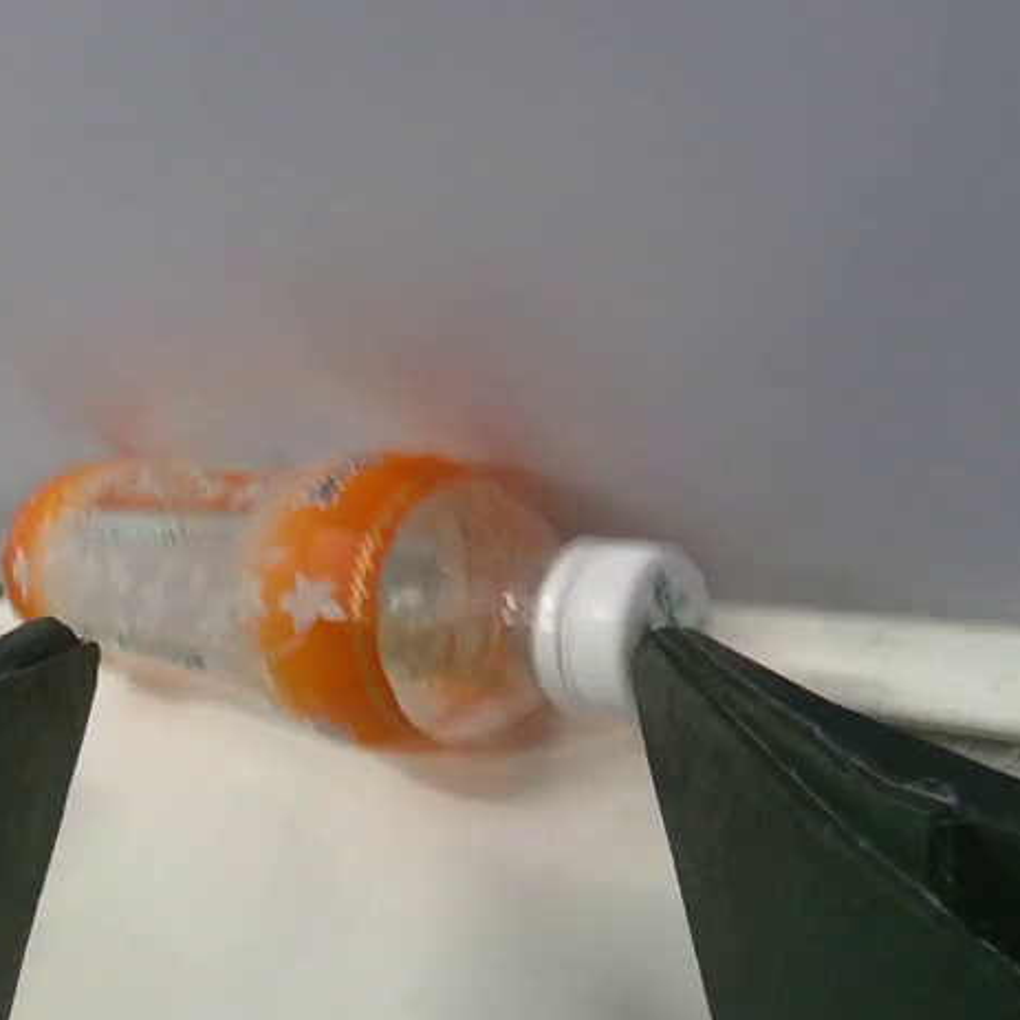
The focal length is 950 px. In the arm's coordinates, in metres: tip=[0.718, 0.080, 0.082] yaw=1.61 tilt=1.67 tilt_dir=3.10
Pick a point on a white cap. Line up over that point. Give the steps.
White cap: at (626, 589)
Spot straight below the gripper: (457, 727)
Error right in the picture ≈ 0.036 m
Error up in the picture ≈ 0.009 m
Picture right, in the arm's axes = (cos(yaw), sin(yaw)) = (cos(1.61), sin(1.61)) = (-0.039, 0.999)
Picture up, in the arm's axes = (-sin(yaw), cos(yaw)) = (-0.999, -0.039)
Move = error right × picture right + error up × picture up = 0.036 × (-0.039, 0.999) + 0.009 × (-0.999, -0.039) = (-0.010, 0.036) m
Goal = tip + move = (0.718, 0.080) + (-0.010, 0.036) = (0.708, 0.116) m
Length of the move = √((-0.010)² + 0.036²) = 0.037 m
Already lined up (within 0.02 m)? 0.037 ≥ 0.02, so no
